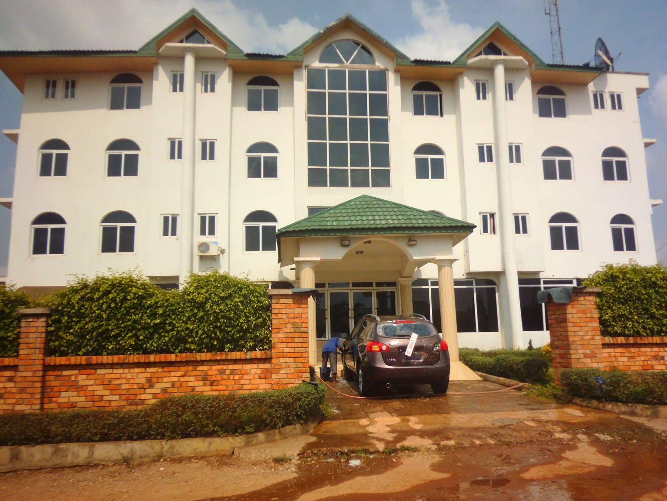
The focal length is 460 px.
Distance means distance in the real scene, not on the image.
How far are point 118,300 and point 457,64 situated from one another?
17.5 metres

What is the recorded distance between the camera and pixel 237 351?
23.2 ft

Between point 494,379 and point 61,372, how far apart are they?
9.46m

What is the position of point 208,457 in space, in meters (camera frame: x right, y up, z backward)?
(-1.60, -2.65, -5.87)

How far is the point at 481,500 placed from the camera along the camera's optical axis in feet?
14.3

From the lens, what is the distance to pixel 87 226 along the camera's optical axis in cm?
1779

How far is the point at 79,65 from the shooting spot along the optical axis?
60.9ft

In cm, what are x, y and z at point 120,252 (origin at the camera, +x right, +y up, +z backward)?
(-822, -6, -1772)

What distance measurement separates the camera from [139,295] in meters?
6.99

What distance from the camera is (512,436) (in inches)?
251

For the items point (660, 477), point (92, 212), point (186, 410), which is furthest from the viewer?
point (92, 212)

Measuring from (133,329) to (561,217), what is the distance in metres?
17.9

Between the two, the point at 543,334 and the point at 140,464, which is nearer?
the point at 140,464

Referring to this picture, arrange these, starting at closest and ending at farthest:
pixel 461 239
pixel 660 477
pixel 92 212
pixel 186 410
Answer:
pixel 660 477
pixel 186 410
pixel 461 239
pixel 92 212

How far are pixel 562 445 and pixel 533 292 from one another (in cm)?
1373

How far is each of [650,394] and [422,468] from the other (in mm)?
4540

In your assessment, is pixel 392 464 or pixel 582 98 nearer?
pixel 392 464

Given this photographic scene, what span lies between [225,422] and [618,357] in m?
6.73

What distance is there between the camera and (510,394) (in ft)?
30.9

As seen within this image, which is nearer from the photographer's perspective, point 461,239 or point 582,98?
point 461,239

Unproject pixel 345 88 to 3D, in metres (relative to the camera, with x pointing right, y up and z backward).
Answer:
(0.49, 6.75, -19.18)

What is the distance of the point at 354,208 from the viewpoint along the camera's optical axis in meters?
13.5

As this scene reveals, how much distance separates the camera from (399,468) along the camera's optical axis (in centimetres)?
528
